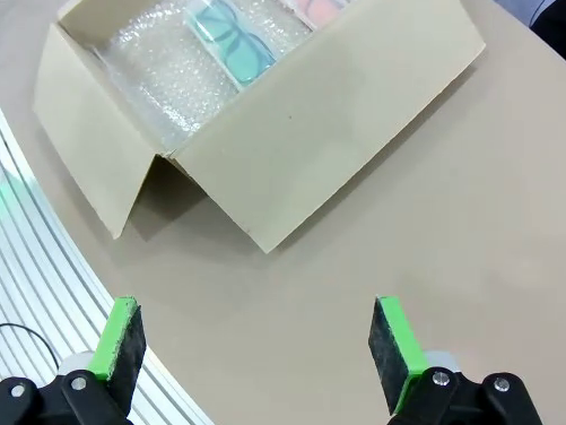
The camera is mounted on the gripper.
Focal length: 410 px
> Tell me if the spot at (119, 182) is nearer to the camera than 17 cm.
no
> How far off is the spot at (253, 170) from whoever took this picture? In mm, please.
approx. 360 mm
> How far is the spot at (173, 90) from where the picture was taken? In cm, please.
approx. 45.6 cm
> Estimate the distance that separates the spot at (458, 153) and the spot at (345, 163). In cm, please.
approx. 12.8 cm
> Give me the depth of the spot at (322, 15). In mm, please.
approx. 426 mm
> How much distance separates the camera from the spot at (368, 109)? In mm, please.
approx. 373 mm
